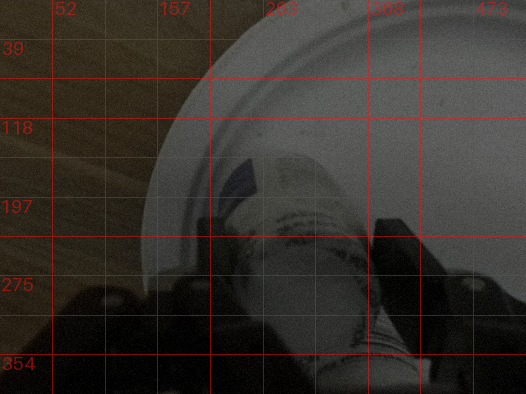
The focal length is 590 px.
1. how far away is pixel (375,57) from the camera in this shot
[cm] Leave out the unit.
21.6
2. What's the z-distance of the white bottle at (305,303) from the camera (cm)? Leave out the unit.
15.4
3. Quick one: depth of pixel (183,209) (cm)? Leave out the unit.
21.5
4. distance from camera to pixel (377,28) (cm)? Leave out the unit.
20.9
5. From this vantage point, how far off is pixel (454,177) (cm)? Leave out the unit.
23.4
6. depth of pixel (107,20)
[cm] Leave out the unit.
20.9
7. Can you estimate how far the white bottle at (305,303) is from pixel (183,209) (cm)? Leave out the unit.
7.6
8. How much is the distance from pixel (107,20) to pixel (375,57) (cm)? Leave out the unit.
9.8
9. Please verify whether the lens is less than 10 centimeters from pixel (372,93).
no
